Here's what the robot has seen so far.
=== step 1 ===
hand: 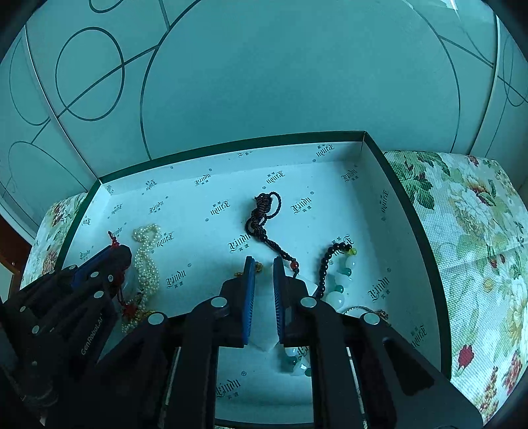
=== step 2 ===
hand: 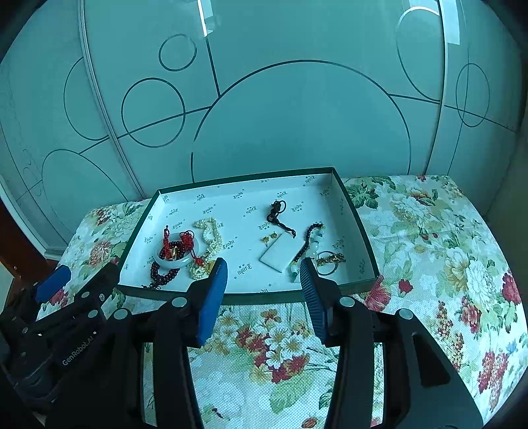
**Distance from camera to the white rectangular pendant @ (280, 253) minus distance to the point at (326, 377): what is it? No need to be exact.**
12 cm.

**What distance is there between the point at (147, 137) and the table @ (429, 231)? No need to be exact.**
54 cm.

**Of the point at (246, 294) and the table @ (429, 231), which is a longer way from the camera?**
The table @ (429, 231).

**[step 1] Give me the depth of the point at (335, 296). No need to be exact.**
11 cm.

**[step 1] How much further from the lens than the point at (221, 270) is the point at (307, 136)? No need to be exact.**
3 cm.

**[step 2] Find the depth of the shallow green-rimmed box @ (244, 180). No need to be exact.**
34 cm.

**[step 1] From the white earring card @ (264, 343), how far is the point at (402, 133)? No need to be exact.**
29 cm.

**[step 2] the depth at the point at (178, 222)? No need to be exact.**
33 cm.

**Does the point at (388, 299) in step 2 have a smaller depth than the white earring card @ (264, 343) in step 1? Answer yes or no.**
No.

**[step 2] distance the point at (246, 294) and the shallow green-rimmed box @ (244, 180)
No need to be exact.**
21 cm.

